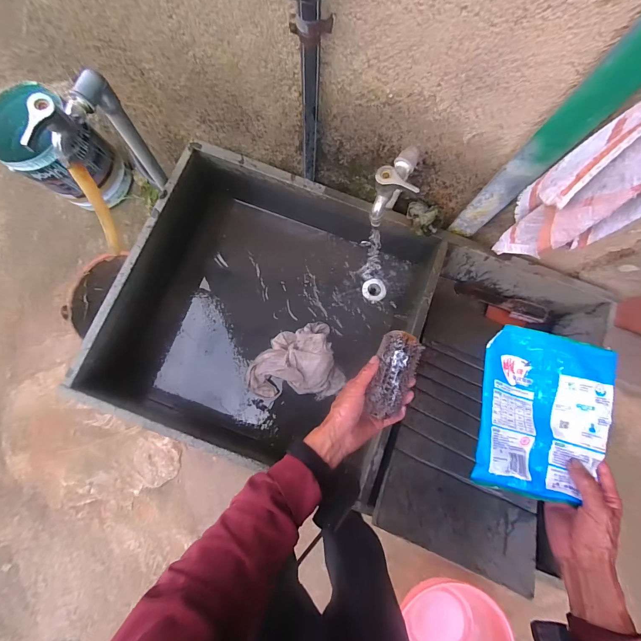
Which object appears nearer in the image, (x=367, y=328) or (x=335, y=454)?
(x=335, y=454)

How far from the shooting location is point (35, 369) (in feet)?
4.157

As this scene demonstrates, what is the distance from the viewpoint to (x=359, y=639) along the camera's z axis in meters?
0.521

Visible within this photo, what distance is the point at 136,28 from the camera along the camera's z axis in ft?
1.654

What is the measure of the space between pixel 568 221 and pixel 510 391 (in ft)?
0.787

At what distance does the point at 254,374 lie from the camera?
2.384 feet

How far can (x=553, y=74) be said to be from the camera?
1.133 ft

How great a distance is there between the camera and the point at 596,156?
14.30 inches

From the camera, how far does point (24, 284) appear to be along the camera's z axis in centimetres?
126.8

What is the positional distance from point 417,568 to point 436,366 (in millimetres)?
995

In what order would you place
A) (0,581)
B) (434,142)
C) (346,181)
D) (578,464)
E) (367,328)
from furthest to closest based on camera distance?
1. (0,581)
2. (367,328)
3. (346,181)
4. (434,142)
5. (578,464)

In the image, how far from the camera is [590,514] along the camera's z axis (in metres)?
0.391

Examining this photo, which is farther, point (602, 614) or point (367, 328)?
point (367, 328)

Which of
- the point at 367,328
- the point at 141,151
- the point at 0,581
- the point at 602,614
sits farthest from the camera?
the point at 0,581

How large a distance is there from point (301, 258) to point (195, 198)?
0.294 metres

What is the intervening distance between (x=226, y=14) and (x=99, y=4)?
0.758 ft

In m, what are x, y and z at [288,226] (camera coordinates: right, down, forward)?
(-0.079, -0.235, 0.814)

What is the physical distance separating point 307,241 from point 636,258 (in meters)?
0.643

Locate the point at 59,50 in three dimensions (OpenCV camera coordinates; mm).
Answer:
(-504, -522, 627)

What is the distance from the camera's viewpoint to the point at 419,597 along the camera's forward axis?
47.85 inches

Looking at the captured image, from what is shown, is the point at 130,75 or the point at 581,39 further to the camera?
the point at 130,75

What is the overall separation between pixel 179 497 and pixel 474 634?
116.6cm

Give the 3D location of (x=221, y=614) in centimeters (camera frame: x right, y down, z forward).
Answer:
(-8.9, 26.4, 29.8)
